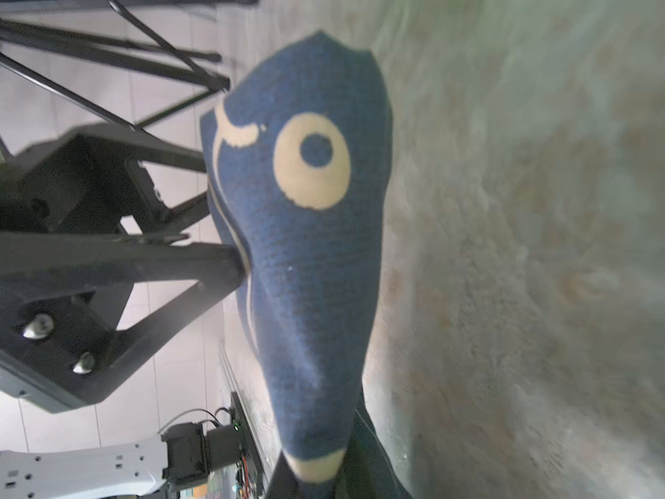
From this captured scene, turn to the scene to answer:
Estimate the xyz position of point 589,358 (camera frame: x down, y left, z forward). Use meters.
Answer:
(0.032, -0.080, 0.089)

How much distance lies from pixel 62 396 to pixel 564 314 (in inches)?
7.17

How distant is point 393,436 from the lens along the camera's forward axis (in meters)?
0.170

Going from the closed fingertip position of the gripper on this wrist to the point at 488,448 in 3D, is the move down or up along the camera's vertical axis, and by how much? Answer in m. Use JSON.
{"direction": "down", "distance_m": 0.025}

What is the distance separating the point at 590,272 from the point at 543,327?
0.022 metres

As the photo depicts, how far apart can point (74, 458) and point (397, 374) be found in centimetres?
52.7

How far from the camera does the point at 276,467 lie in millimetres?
67

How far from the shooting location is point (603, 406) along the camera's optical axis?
8.7 cm

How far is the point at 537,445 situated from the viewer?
4.03 inches

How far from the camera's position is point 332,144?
0.055 meters

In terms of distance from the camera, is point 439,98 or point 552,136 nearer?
point 552,136

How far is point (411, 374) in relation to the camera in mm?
155

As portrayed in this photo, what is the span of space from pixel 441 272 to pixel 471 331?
27 mm

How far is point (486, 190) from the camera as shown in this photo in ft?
0.378

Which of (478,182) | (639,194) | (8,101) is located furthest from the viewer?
(8,101)

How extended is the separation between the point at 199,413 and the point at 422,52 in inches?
37.85

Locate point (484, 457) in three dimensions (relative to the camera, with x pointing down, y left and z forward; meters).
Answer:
(0.083, -0.065, 0.120)

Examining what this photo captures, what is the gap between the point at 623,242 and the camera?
0.270 feet

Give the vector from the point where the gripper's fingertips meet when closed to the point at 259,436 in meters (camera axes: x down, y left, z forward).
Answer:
(0.244, 0.121, 0.370)

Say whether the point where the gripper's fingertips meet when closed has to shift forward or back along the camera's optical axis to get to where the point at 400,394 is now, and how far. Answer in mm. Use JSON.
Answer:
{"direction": "forward", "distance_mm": 69}

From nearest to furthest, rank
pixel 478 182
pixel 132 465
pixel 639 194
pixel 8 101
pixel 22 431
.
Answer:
pixel 639 194 < pixel 478 182 < pixel 132 465 < pixel 8 101 < pixel 22 431

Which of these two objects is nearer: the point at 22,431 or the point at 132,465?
the point at 132,465

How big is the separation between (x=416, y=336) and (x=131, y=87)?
77.1 cm

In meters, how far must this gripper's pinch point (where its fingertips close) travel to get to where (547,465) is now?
0.082

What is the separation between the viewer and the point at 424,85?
5.46 inches

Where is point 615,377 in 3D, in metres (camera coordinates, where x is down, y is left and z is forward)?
(0.035, -0.083, 0.084)
